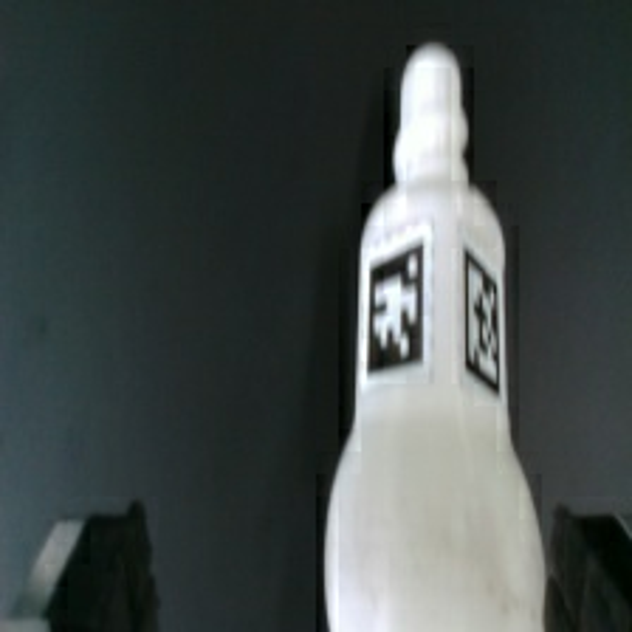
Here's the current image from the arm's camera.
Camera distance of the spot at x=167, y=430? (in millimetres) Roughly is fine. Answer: 163
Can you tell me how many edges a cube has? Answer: 12 edges
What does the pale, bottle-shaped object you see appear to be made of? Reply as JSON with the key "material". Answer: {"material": "plastic"}
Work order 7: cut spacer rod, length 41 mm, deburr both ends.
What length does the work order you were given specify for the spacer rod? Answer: 41 mm
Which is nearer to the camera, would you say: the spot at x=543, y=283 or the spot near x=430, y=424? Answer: spot near x=430, y=424
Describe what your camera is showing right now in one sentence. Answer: A white, bottle-shaped object with a ridged narrow tip and two square black-and-white markers is seen against a plain dark surface, with dark gripper fingers at the lower corners.
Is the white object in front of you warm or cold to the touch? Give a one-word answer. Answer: Unknown
